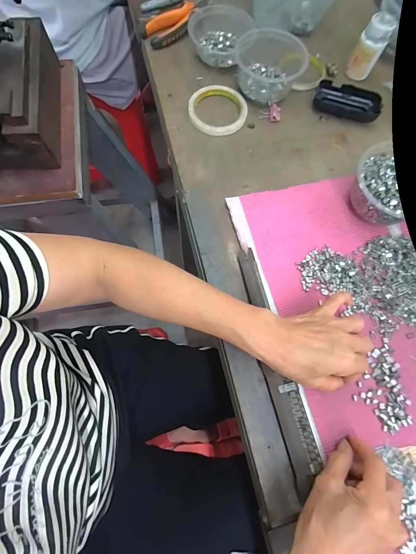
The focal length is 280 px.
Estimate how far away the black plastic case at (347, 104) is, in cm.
48.4
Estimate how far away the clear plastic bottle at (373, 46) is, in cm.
47.9
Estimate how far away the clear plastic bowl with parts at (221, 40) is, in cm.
49.7
